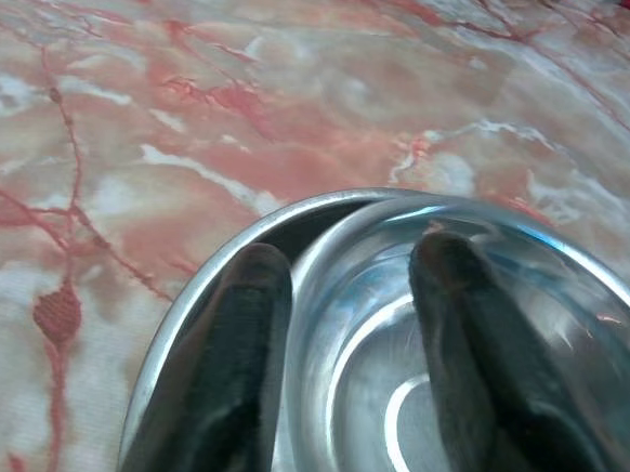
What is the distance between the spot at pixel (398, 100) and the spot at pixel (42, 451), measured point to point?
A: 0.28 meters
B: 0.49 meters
A

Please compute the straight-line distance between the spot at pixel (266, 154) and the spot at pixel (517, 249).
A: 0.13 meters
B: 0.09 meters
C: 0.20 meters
A

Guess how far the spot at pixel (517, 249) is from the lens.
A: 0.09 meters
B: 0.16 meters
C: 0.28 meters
B

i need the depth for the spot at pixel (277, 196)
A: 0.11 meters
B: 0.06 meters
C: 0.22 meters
C

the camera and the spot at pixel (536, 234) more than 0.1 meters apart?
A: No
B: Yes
B

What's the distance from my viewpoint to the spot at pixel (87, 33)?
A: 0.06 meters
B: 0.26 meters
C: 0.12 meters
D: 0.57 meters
B

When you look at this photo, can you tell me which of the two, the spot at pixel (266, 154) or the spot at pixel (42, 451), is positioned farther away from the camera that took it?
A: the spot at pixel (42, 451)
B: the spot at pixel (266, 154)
B

